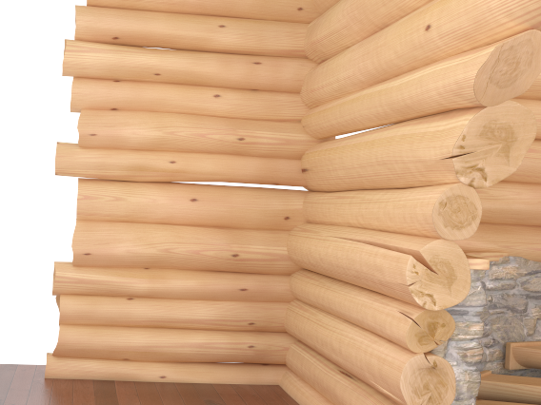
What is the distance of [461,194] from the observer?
5381 mm

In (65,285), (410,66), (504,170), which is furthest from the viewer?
(65,285)

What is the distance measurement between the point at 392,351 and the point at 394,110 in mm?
1698

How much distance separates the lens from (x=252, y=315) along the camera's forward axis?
27.7 feet

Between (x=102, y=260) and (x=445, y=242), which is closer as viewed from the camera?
(x=445, y=242)

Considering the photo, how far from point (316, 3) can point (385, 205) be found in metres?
2.90

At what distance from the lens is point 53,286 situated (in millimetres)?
8018

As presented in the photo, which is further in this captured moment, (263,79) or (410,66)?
(263,79)

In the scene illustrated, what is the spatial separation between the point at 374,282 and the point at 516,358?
1.62m

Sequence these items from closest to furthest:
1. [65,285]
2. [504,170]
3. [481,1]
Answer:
[481,1]
[504,170]
[65,285]

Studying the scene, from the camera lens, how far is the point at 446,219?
17.8 ft

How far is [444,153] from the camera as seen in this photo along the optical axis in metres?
5.34

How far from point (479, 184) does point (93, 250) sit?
4.02 meters

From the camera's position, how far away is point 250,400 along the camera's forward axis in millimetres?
7693

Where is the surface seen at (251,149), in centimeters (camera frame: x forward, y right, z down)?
(840, -19, -52)

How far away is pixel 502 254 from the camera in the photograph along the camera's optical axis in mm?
6944

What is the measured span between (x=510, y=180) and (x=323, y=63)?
203 cm

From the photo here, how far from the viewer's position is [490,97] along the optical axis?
4.95m

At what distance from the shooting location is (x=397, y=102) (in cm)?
600

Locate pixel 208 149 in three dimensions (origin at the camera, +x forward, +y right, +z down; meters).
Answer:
(8.34, -0.62, -0.52)

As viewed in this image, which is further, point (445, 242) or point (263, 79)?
point (263, 79)

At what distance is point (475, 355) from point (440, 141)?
1428 millimetres

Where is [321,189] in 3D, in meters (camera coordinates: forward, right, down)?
(8.31, 0.49, -0.12)
